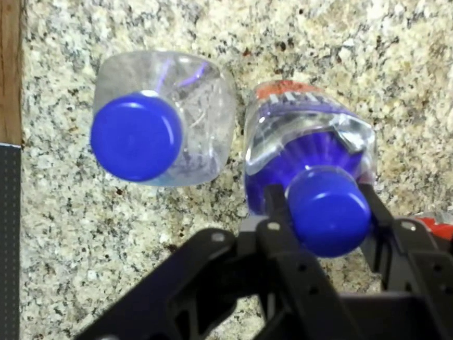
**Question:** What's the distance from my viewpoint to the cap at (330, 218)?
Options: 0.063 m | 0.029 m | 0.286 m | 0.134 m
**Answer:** 0.134 m

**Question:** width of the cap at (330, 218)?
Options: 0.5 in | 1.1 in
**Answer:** 1.1 in

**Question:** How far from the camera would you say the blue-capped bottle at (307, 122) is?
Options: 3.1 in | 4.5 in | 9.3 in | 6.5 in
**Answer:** 6.5 in

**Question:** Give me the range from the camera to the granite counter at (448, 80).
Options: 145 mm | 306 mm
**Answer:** 306 mm

